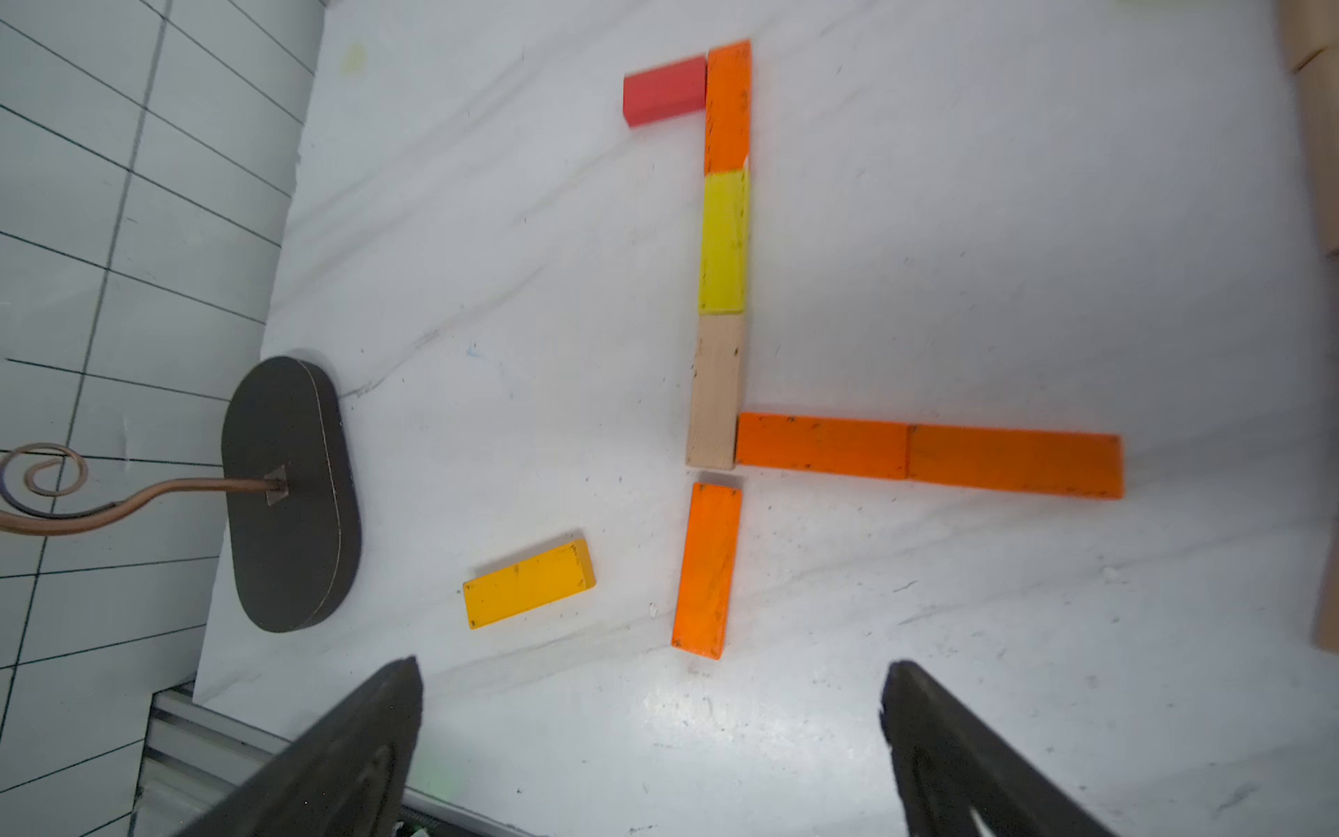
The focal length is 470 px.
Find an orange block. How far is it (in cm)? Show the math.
Location: (706, 569)
Edges: (682, 567), (733, 574)
Size in pixels = √((733 - 682)² + (574 - 567)²) = 51 px
Real size ≈ 2.9 cm
Depth = focal length · real size / size in pixels = 470 · 2.9 / 51 = 26.7 cm
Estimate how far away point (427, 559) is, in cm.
35.0
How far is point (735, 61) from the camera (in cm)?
31.0
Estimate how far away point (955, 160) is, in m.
0.271
